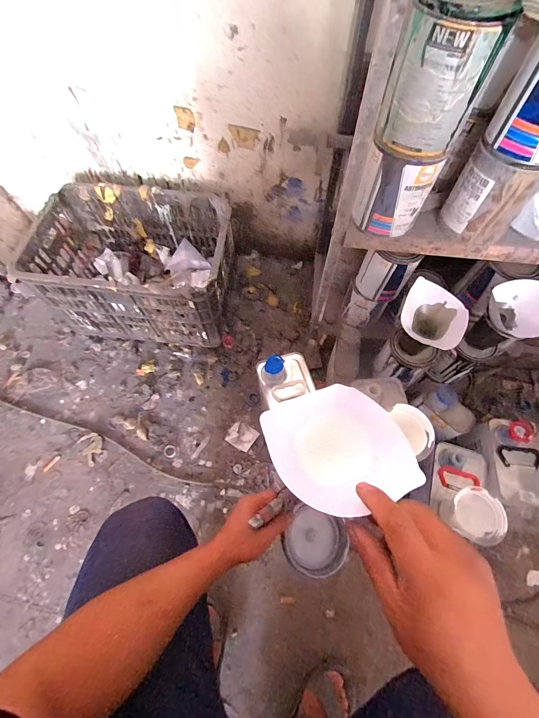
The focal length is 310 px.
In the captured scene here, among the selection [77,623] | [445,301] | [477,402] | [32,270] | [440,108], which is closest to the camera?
[77,623]

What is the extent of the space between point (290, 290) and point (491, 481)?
739 millimetres

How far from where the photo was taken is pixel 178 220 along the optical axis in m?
0.90

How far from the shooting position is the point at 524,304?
0.57m

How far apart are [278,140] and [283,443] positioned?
750mm

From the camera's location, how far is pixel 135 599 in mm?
338

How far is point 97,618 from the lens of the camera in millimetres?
313

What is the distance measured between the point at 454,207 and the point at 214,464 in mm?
744

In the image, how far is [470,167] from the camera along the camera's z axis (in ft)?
1.46

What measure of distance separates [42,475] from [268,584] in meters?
0.60

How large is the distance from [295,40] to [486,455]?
90.8cm

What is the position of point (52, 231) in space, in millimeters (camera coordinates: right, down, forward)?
(-566, -332, 802)

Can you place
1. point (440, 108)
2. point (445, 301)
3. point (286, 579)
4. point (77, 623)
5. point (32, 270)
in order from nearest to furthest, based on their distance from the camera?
point (77, 623)
point (440, 108)
point (445, 301)
point (286, 579)
point (32, 270)

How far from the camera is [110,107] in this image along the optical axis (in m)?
0.72

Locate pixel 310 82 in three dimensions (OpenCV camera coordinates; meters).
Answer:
(0.082, -0.552, 0.607)

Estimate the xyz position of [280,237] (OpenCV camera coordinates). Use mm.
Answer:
(36, -398, 996)

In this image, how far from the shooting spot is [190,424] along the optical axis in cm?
82.8

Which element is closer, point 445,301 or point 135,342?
point 445,301

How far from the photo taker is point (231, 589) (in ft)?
2.24

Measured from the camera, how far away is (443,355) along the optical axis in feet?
2.20

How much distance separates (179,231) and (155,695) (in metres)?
0.97

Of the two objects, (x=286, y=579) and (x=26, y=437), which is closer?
(x=286, y=579)

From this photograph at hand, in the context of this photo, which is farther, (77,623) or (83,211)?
(83,211)
